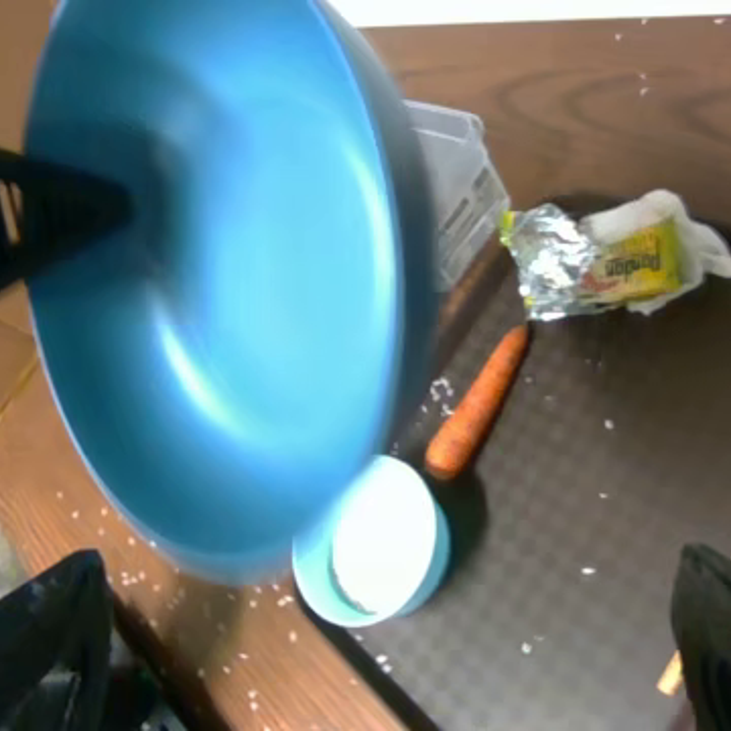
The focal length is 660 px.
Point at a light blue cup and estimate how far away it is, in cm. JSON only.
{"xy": [390, 486], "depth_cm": 49.6}
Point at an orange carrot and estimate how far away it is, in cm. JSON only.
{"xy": [453, 445], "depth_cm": 48.6}
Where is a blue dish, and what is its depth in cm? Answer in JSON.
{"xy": [236, 317], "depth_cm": 25.3}
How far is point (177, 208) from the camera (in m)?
0.27
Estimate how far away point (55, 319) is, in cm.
28.1
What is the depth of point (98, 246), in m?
0.28
